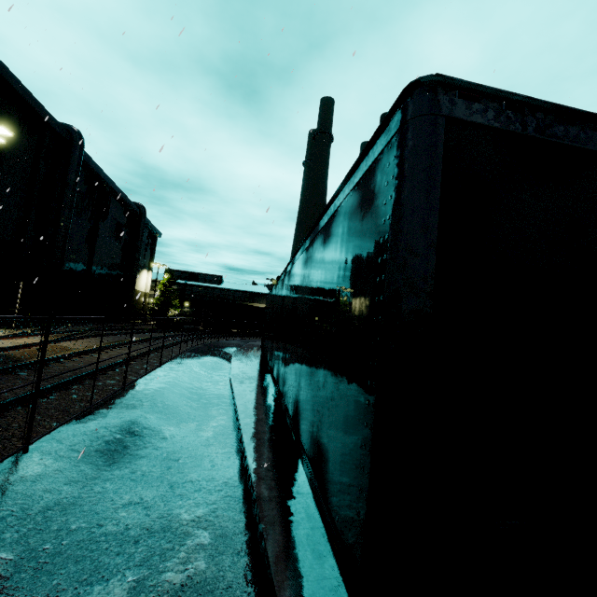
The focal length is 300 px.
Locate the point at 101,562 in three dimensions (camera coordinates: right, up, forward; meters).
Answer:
(-2.15, -2.88, 3.25)

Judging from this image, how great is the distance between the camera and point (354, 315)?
2.11 metres

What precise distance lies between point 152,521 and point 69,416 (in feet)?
12.0

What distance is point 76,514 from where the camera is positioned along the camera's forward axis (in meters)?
3.95

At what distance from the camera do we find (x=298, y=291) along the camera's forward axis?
16.0ft

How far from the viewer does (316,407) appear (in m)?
2.86

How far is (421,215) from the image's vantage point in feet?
5.09

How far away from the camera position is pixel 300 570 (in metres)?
2.87

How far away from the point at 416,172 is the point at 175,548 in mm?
4649

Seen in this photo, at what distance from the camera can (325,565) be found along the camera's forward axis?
2955 millimetres

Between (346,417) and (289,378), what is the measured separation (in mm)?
2803

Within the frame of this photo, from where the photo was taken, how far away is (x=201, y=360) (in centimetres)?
1600

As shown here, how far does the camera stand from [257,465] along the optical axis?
4.85m

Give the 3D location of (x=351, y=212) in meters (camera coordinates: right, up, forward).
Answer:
(0.44, 0.72, 2.50)

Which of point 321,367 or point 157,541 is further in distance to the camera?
point 157,541

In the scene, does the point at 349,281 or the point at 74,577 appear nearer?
the point at 349,281

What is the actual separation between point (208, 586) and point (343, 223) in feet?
12.9

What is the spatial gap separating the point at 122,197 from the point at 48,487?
38.7 metres

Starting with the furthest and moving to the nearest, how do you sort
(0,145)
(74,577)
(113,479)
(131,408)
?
(0,145) > (131,408) > (113,479) > (74,577)

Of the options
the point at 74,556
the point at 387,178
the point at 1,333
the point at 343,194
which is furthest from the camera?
the point at 1,333

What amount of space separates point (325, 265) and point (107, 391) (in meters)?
8.02

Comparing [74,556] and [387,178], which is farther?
[74,556]

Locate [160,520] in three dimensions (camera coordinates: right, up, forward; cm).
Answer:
(-185, -298, 402)
